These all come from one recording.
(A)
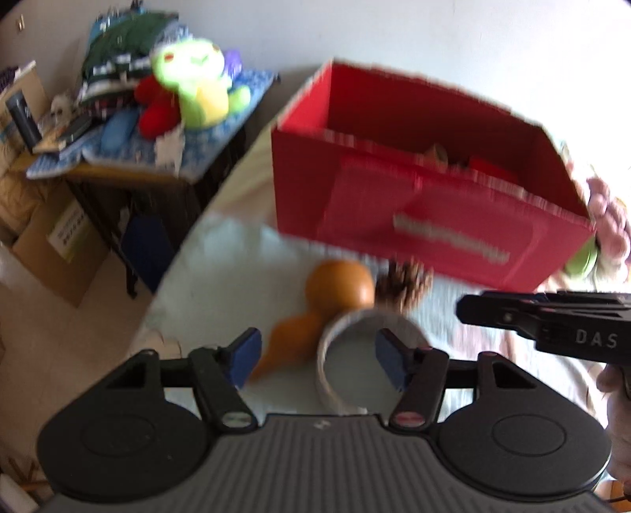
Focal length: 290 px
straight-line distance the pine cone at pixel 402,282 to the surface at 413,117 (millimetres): 239
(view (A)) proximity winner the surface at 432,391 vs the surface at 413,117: surface at 432,391
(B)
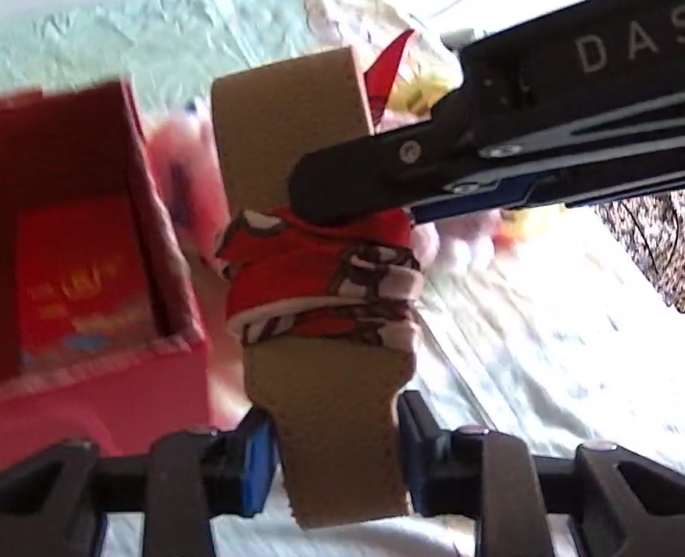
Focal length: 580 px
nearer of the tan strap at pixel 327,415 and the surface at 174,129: tan strap at pixel 327,415
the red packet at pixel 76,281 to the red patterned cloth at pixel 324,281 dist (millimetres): 258
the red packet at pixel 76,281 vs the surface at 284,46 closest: red packet at pixel 76,281
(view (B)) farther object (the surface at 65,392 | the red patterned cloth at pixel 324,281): surface at 65,392
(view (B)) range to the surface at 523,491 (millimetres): 80
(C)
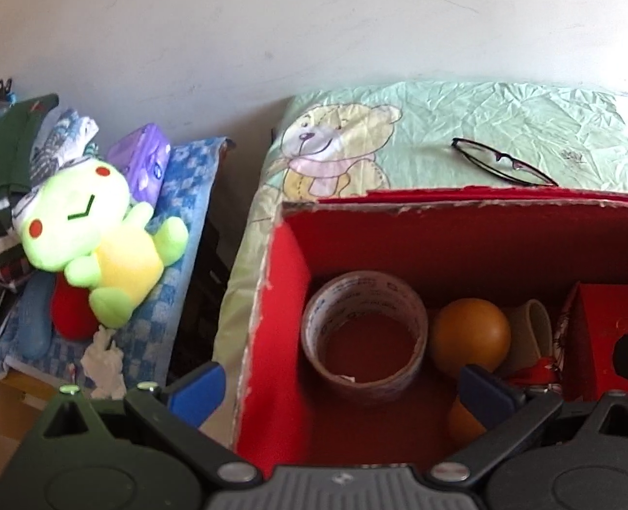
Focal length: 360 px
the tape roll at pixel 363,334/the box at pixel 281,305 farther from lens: tape roll
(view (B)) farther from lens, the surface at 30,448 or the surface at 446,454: surface at 30,448
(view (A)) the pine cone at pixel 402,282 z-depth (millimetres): 238
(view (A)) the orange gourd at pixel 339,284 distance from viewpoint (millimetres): 224
